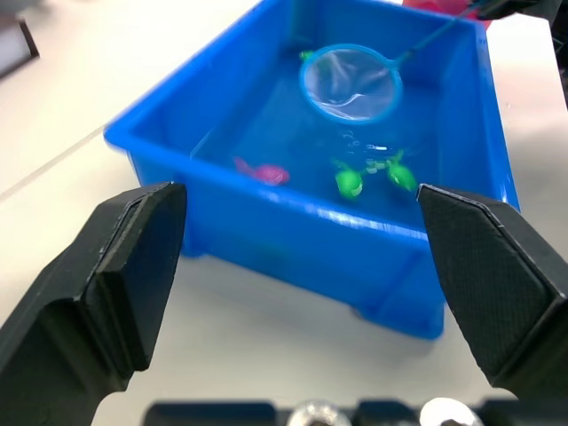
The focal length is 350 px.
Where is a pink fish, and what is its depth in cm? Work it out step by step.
Pixel: (272, 175)
Edges: (236, 167), (288, 178)
Apparent size = sqrt((288 - 236)^2 + (178 - 167)^2) = 53 px
Real size: about 3.8 cm
Distance = focal length * real size / apparent size = 350 * 3.8 / 53 = 25.1 cm
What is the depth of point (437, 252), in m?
0.088
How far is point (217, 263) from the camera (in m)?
0.224
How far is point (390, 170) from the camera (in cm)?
25.2
